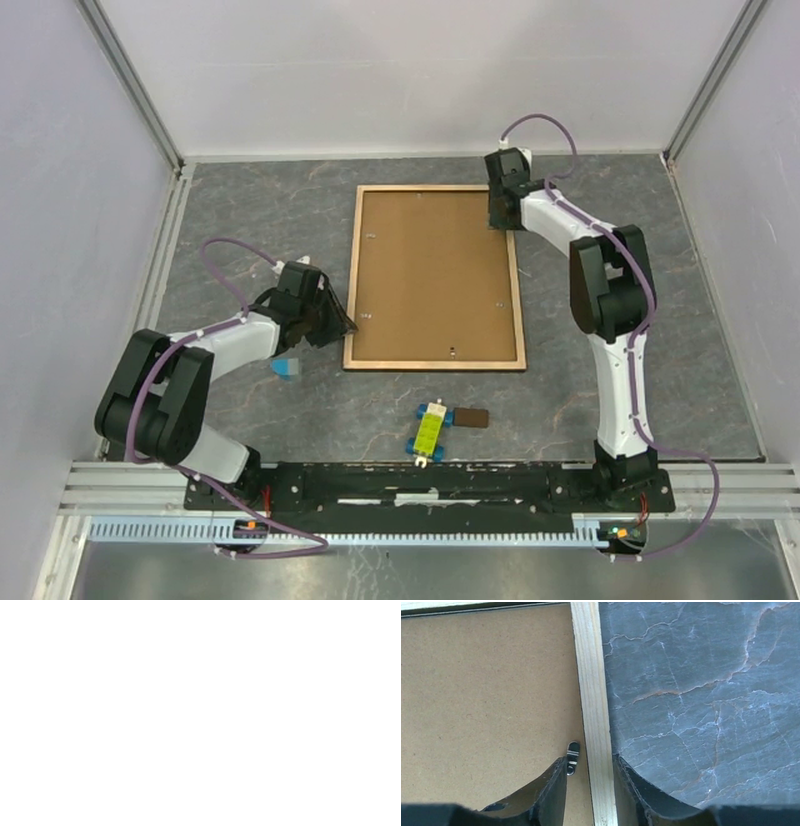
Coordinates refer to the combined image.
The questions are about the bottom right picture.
Does the TCP fall short of the rail at (589, 685) after 0.06 m along its heading? Answer yes or no. no
